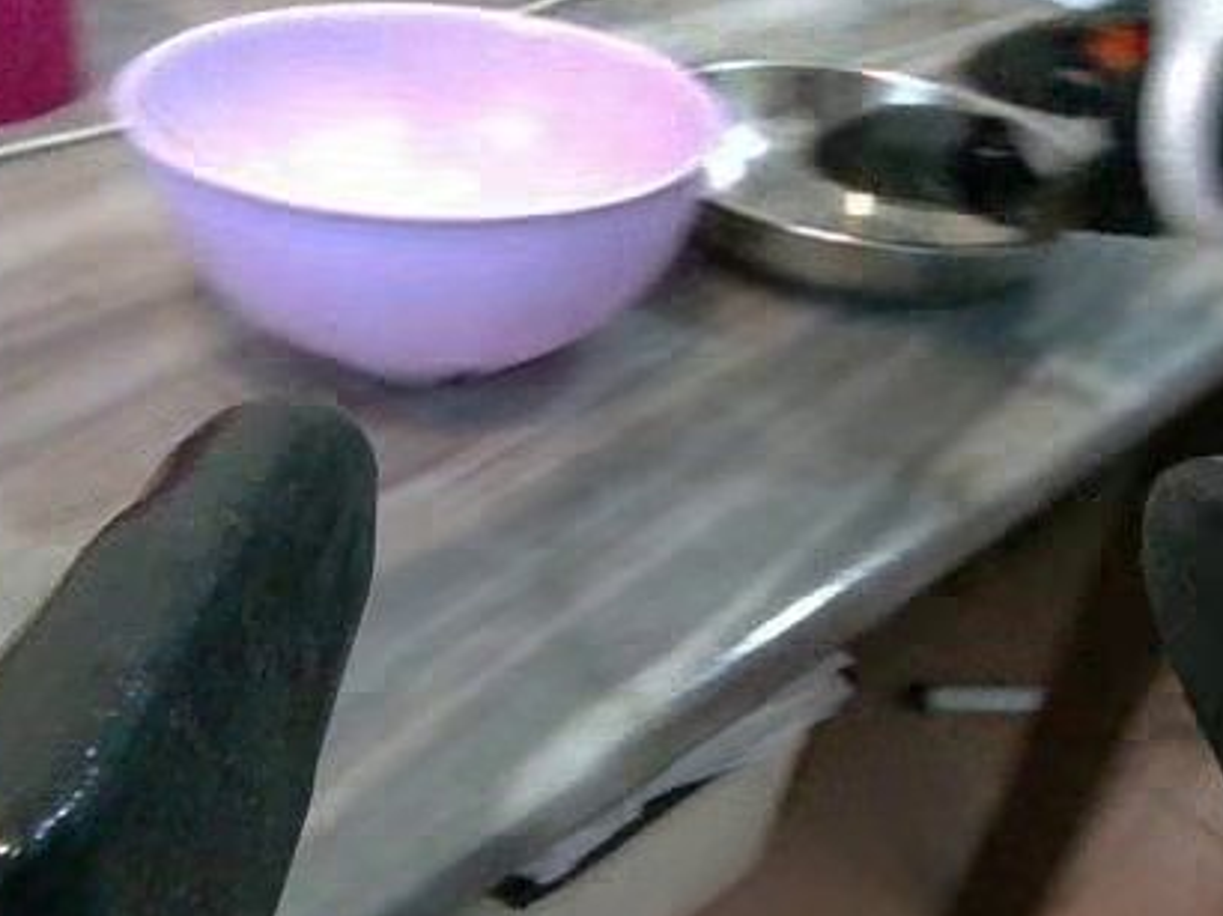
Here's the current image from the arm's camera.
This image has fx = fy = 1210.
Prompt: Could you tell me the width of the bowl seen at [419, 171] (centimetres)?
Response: 12.0 cm

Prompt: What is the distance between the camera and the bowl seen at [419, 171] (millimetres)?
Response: 350 mm

